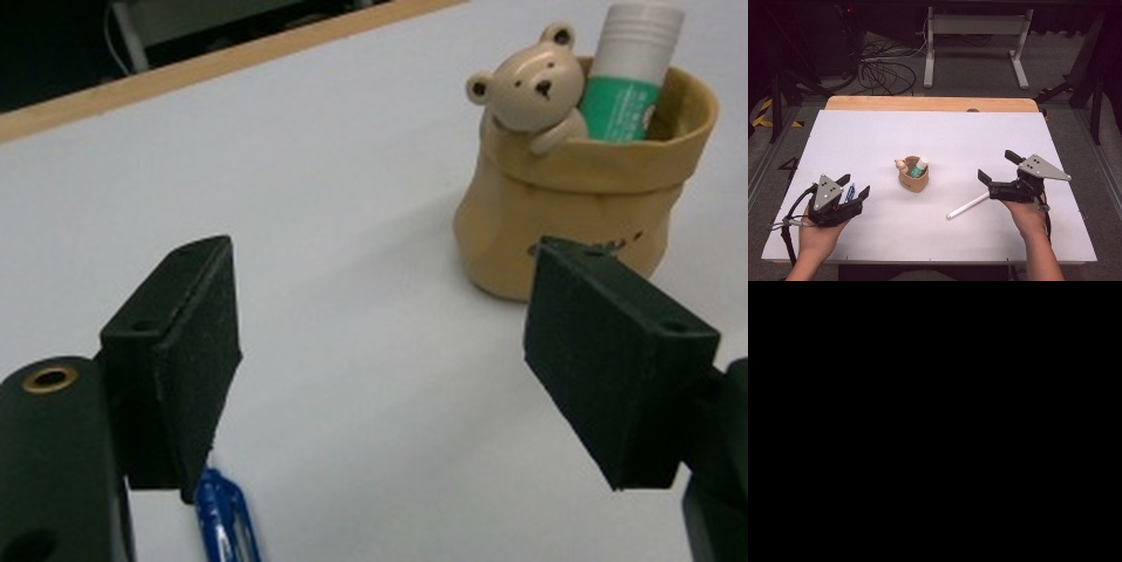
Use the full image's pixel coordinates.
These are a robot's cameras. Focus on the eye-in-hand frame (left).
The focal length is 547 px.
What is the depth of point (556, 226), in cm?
19.7
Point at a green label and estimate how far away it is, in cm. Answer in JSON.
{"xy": [621, 111], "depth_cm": 19.4}
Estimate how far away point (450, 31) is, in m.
0.437
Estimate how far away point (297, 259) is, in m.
0.264
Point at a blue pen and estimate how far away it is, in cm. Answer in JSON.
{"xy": [232, 537], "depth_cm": 16.6}
